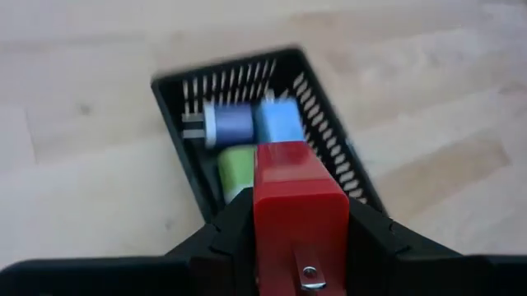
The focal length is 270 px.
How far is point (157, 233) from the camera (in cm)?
18.7
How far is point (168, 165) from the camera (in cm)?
20.2
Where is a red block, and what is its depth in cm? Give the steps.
Location: (300, 198)
Endpoints: (254, 218), (347, 218)
Apparent size = 347 − 254 = 93 px
Real size ≈ 2.7 cm
Distance from the camera = focal length × real size ÷ apparent size = 270 × 2.7 ÷ 93 = 7.8 cm
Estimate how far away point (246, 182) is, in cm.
18.3
